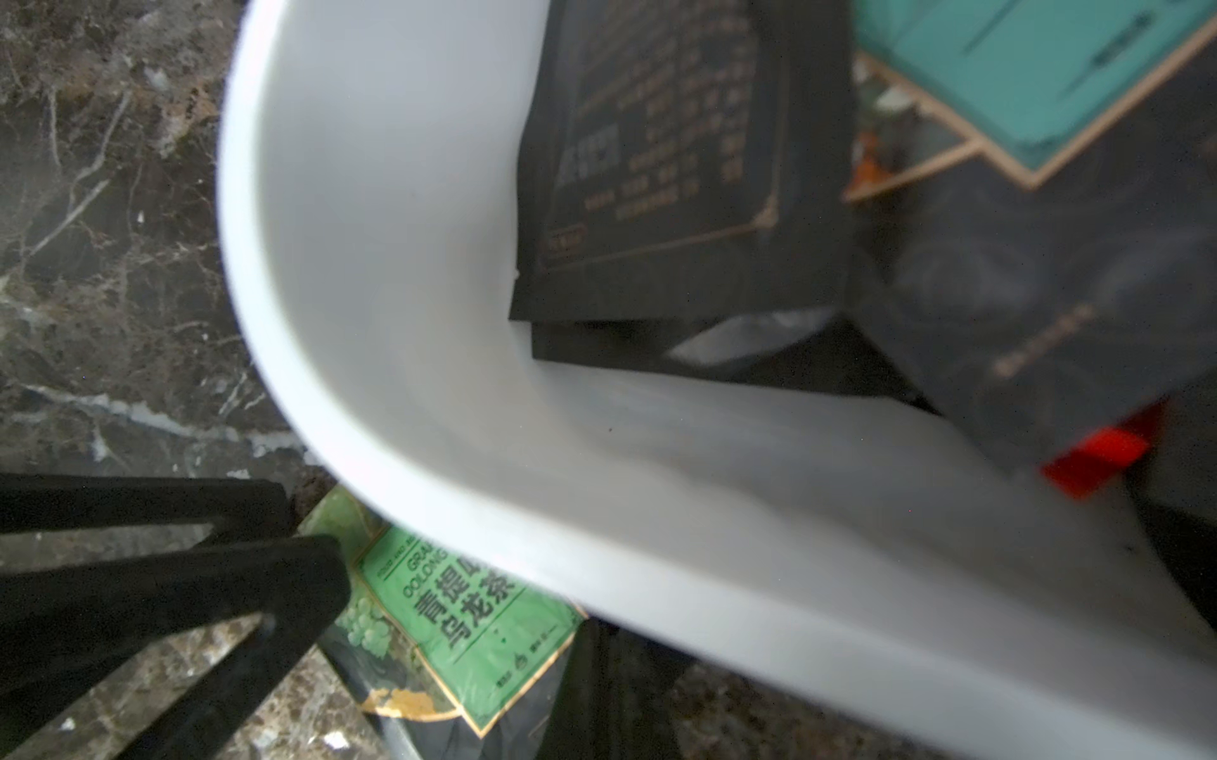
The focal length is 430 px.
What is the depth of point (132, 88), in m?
0.16
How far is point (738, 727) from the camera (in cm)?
9.0
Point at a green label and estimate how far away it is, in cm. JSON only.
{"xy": [488, 629], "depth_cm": 10.3}
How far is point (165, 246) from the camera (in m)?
0.15
